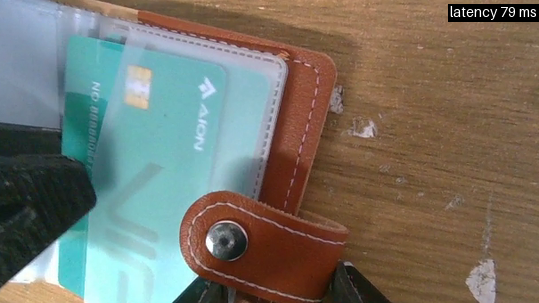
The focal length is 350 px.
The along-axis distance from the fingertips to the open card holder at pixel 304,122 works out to 0.3 in.
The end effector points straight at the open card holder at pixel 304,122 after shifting 0.2 in to the right and 1.8 in up.
